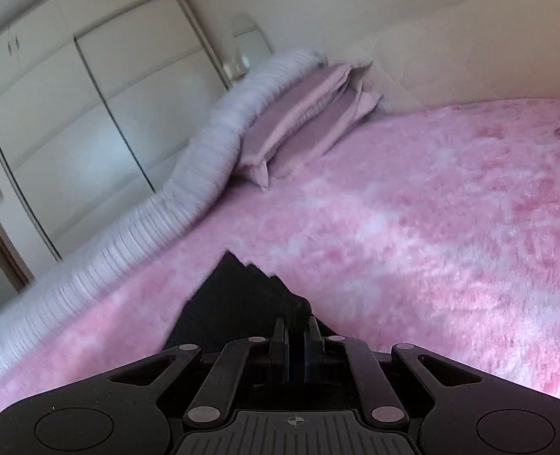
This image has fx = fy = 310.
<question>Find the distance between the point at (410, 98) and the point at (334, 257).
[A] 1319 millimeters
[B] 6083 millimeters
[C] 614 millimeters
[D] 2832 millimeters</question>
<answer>[C]</answer>
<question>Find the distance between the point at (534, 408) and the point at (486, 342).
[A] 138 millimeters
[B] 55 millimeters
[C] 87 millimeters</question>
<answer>[A]</answer>
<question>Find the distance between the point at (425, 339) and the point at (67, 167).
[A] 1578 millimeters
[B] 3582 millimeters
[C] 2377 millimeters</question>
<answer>[C]</answer>
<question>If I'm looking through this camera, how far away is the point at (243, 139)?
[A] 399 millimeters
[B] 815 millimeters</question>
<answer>[B]</answer>
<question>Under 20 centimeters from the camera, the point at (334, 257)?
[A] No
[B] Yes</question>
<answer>[A]</answer>
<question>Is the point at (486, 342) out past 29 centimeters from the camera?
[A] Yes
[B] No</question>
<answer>[B]</answer>
